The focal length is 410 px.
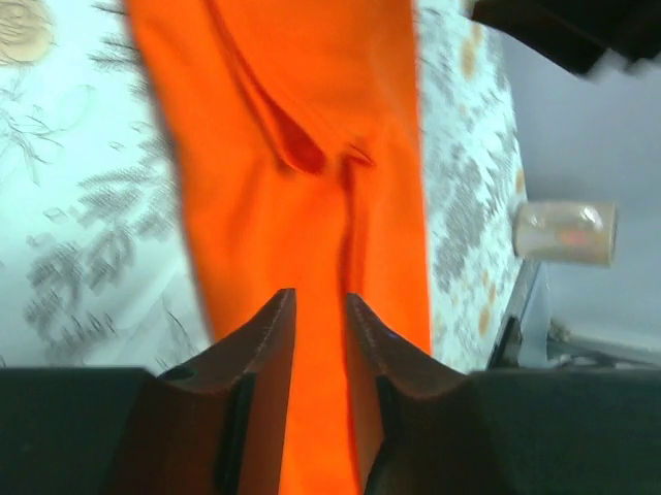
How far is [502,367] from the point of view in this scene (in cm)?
57.2

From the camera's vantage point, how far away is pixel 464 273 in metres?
0.442

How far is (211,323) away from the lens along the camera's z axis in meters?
0.196

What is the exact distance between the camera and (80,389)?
33 mm

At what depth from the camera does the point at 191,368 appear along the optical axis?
0.254 feet

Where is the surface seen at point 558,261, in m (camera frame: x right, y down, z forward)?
(0.326, 0.014, 0.555)

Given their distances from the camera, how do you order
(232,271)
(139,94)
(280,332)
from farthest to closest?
(232,271) > (139,94) > (280,332)

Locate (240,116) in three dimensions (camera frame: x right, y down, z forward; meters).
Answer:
(-0.039, -0.064, 0.190)

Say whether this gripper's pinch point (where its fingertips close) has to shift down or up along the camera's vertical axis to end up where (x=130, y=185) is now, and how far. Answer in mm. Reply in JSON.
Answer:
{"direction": "up", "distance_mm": 45}

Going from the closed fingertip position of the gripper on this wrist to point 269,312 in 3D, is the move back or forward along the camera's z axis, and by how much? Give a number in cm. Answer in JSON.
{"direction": "back", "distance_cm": 3.2}

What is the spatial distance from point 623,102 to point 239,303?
1.813 ft

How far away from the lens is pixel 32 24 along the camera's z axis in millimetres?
134

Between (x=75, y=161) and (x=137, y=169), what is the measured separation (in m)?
0.023

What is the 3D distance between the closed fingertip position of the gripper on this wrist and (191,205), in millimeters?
75

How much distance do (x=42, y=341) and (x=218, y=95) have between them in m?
0.121

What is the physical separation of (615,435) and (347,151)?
21.0 cm

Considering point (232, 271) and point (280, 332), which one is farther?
point (232, 271)

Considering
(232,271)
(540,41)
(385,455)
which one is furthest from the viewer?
(540,41)

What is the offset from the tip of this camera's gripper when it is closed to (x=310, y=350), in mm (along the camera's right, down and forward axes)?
(-6, 41, 93)

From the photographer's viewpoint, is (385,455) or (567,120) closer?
(385,455)

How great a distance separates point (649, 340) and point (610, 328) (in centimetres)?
5.9

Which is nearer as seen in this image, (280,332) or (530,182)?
(280,332)

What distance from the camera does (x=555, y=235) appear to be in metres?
0.532

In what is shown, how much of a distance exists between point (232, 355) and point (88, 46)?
0.133 metres

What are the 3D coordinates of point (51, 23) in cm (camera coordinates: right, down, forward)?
(-9.3, -7.9, 13.8)

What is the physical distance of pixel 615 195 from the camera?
22.99 inches

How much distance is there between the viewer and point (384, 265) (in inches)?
11.42
